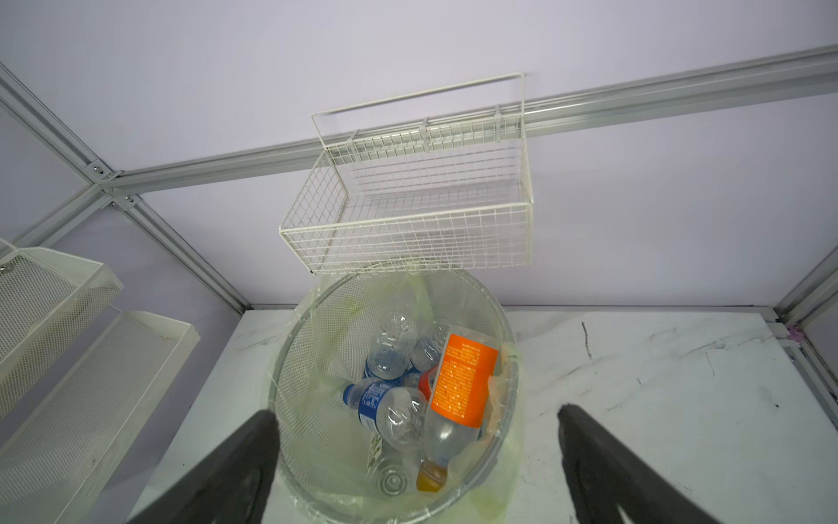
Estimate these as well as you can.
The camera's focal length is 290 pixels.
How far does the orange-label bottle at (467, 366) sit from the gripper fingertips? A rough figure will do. 0.22 m in a straight line.
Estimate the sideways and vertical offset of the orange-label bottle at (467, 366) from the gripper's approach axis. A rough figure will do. Move 0.06 m right and 0.14 m down.
